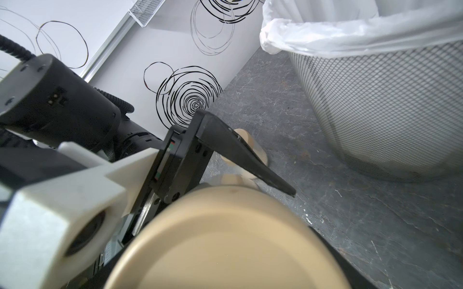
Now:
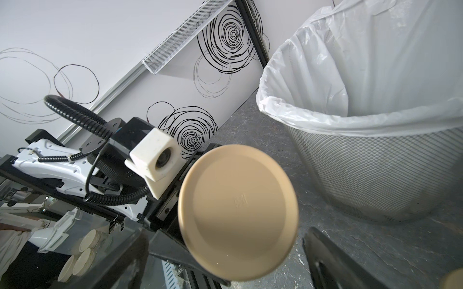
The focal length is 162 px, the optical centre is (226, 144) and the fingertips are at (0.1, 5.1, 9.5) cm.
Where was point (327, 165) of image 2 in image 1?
[347, 111]
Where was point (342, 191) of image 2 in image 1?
[362, 145]
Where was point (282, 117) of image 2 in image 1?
[291, 42]
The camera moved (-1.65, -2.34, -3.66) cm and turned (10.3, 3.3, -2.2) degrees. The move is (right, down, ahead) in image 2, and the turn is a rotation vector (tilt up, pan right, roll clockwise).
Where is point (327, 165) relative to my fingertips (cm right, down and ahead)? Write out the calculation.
Match in image 1: (347, 111)
Lens distortion: small, but non-square pixels can throw off triangulation
Depth ≈ 22.7 cm
Right of the camera ≈ 14.1 cm
Down from the camera ≈ 2.8 cm
From the fingertips = (right, down, depth) - fingertips = (14.1, 2.8, 22.7) - (0.1, 5.1, 9.5) = (14.0, -2.3, 13.2) cm
Would the fingertips close on that exact spot? no
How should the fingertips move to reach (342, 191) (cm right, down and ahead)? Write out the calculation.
Match in image 1: (362, 145)
Lens distortion: small, but non-square pixels can throw off triangulation
Depth ≈ 26.3 cm
Right of the camera ≈ 18.8 cm
Down from the camera ≈ 7.3 cm
From the fingertips = (right, down, depth) - fingertips = (18.8, 7.3, 26.3) - (0.1, 5.1, 9.5) = (18.7, 2.2, 16.8) cm
Would the fingertips close on that exact spot? no
